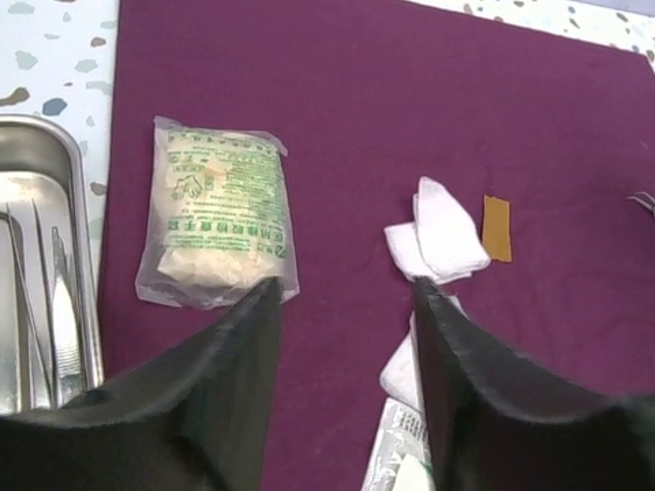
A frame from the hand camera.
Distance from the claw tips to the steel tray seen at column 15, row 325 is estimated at 22 centimeters.
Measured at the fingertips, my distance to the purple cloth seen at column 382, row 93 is 33 centimeters.
